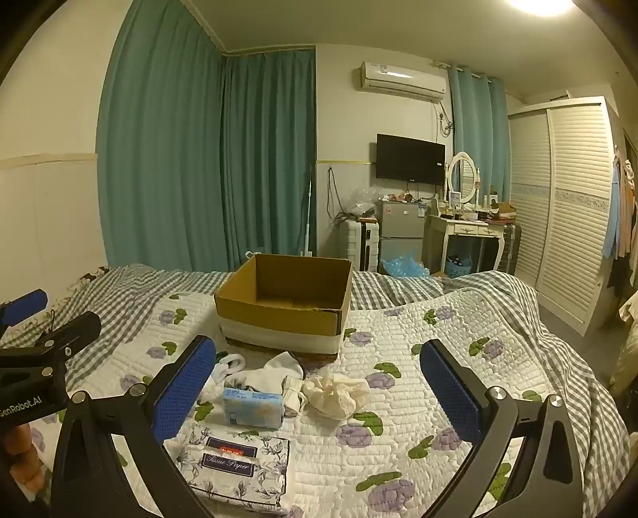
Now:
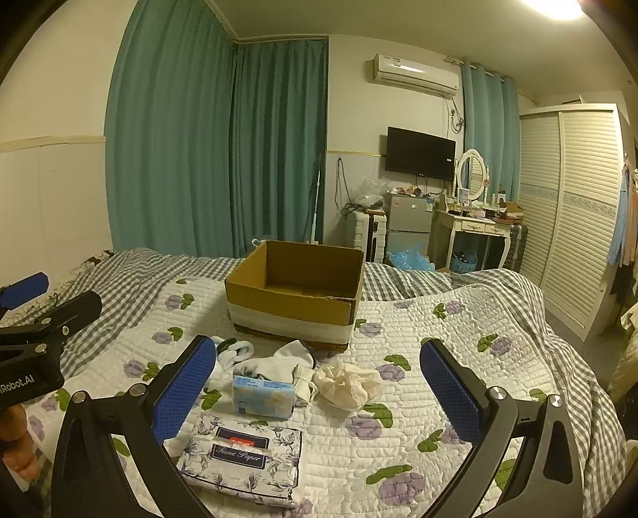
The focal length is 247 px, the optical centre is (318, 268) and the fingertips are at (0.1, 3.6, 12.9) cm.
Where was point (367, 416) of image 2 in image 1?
[357, 425]
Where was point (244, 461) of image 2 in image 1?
[234, 469]
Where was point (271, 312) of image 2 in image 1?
[261, 325]
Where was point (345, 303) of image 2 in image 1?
[331, 313]
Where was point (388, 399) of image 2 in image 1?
[378, 407]
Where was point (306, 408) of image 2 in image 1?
[296, 418]
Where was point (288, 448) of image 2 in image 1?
[276, 457]
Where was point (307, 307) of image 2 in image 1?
[295, 319]
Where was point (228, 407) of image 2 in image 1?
[219, 418]
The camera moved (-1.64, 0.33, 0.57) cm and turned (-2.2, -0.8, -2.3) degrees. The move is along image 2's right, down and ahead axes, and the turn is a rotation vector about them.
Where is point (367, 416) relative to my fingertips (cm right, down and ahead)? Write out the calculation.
Same point in image 1: (357, 425)
Lens distortion: too large to triangulate
Depth by eye ~ 26.6 cm
Right of the camera ~ 6.2 cm
Down from the camera ~ 18.8 cm
From the fingertips = (right, down, depth) - fingertips = (6.2, 18.8, 26.6) - (0.1, 3.6, 12.9) = (6.1, 15.2, 13.7) cm
Between the fingers? no
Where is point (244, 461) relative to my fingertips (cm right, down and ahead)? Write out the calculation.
Same point in image 1: (234, 469)
Lens distortion: too large to triangulate
Depth by eye ~ 16.1 cm
Right of the camera ~ -6.5 cm
Down from the camera ~ 17.1 cm
From the fingertips = (right, down, depth) - fingertips = (-6.5, 17.1, 16.1) - (0.1, 3.6, 12.9) = (-6.6, 13.5, 3.2) cm
Between the fingers? no
